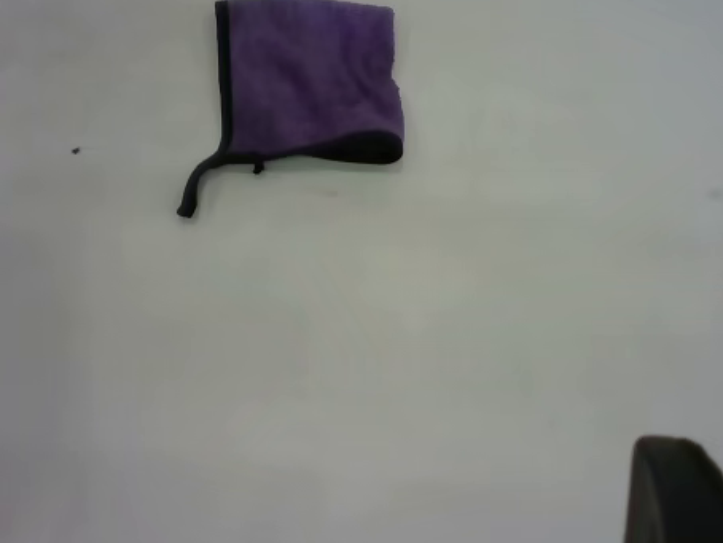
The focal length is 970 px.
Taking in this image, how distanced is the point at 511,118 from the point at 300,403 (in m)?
0.219

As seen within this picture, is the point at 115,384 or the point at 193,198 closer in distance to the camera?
the point at 115,384

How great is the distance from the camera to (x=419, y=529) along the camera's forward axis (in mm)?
466

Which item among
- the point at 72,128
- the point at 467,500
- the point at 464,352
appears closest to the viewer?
the point at 467,500

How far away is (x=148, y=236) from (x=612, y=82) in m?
0.295

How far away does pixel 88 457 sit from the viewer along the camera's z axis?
1.577 feet

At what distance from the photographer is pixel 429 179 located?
55.9 cm

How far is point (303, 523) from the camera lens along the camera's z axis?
467 mm

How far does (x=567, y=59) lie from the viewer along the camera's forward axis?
603 mm

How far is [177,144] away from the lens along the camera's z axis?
567mm

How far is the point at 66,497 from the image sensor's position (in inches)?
18.55

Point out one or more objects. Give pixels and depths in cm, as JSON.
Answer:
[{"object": "purple rag", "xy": [306, 82], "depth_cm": 57.4}]

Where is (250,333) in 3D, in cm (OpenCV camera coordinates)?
(-5.8, 3.3, 51.2)

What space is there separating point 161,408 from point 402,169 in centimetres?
19.2

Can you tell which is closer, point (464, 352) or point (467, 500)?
point (467, 500)

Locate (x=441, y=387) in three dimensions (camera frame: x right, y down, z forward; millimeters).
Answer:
(41, 60, 500)

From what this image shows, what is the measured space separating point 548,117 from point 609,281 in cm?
11.3

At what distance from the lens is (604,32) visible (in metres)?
0.614
